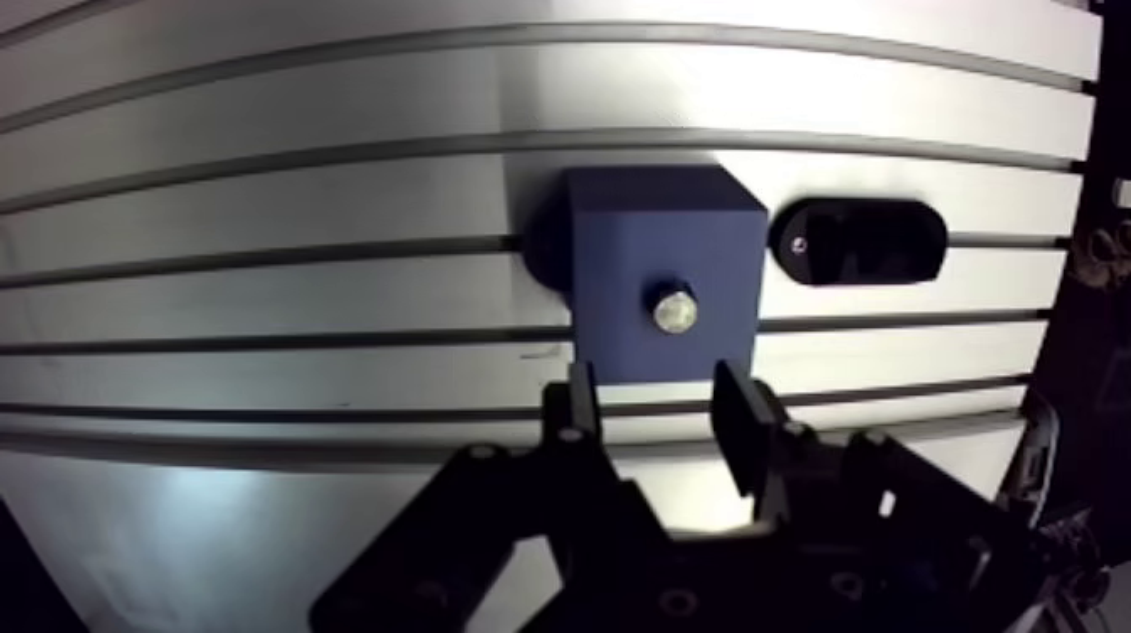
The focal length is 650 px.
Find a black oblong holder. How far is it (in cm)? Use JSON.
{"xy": [845, 239], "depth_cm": 27.8}
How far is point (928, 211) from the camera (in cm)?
29.1
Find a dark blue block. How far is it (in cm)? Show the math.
Pixel: (669, 221)
Edges: (572, 276), (760, 270)
Apparent size = sqrt((760 - 572)^2 + (276 - 270)^2) = 188 px
Physical size ≈ 7.4 cm
Depth = focal length * physical size / apparent size = 650 * 7.4 / 188 = 25.6 cm
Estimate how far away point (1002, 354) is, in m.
0.34
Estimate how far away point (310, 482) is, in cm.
36.5
